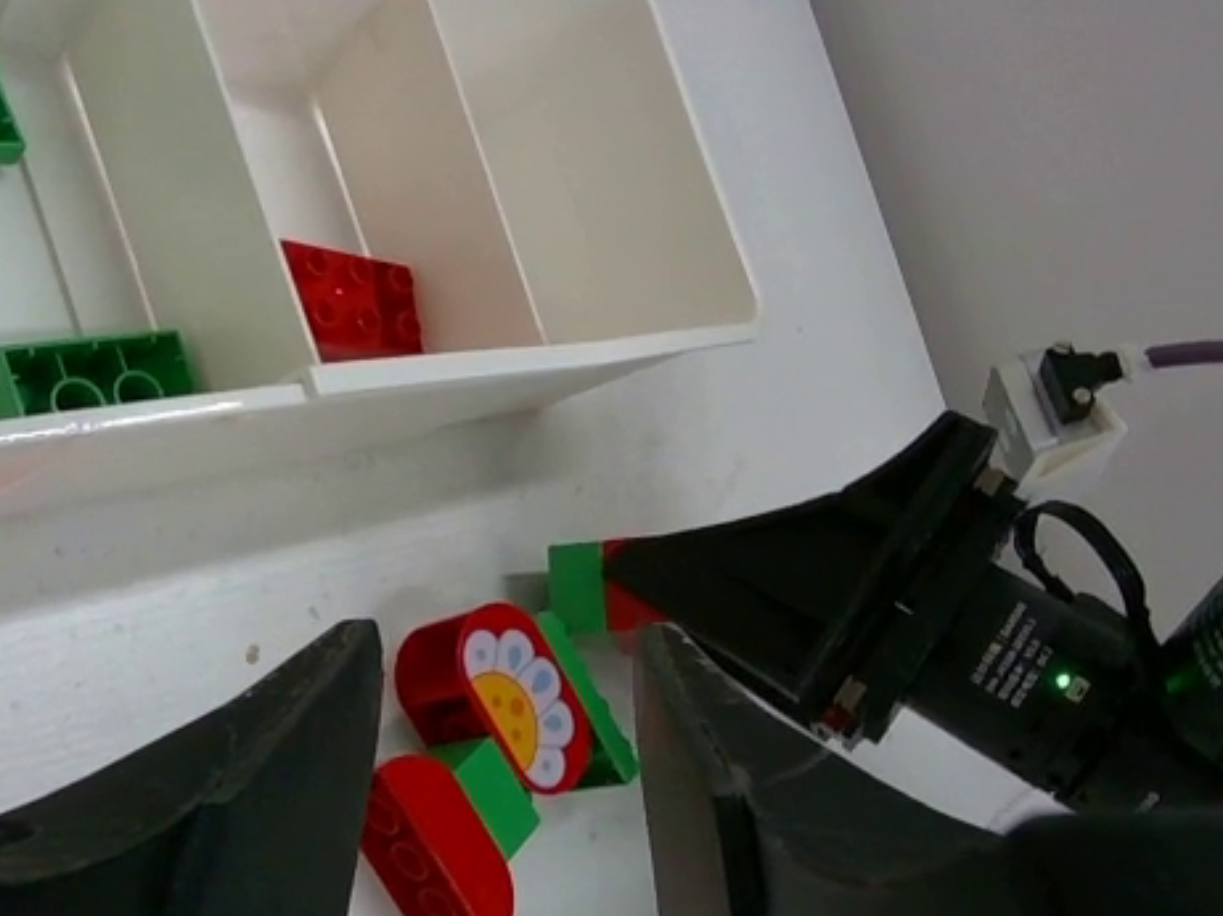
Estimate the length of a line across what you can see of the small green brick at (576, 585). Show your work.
Physical size ≈ 3.1 cm
Opposite edges: (573, 543), (580, 633)
Size in the image = √((580 − 573)² + (633 − 543)²) = 90 px
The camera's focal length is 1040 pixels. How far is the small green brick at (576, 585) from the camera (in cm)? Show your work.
Distance = focal length × physical size / size in the image = 1040 × 3.1 / 90 = 35.8 cm
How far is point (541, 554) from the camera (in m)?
0.385
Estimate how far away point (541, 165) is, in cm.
39.6
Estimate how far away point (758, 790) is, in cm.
8.5
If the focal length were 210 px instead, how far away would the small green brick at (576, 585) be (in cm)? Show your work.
Distance = focal length × physical size / size in the image = 210 × 3.1 / 90 = 7.2 cm
